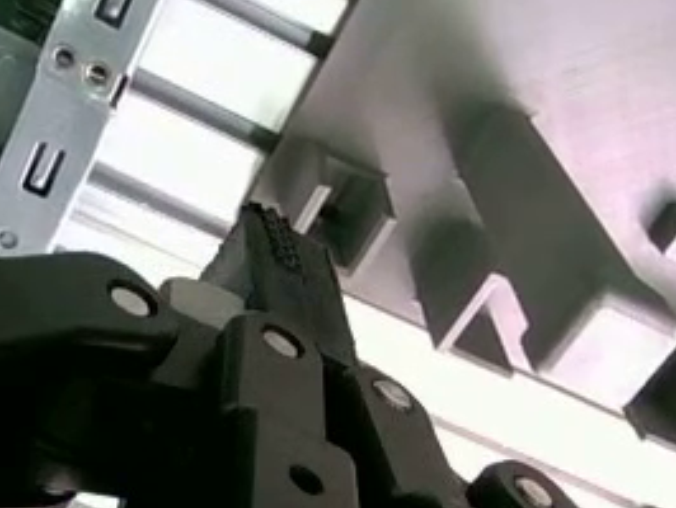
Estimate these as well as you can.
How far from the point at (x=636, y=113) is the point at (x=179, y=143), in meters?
0.165 meters.

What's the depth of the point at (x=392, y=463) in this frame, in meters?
0.116 meters.

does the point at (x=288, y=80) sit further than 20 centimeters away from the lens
Yep.

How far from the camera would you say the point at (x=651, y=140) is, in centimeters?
38.8 centimeters.

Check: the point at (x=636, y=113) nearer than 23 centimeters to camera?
Nope.

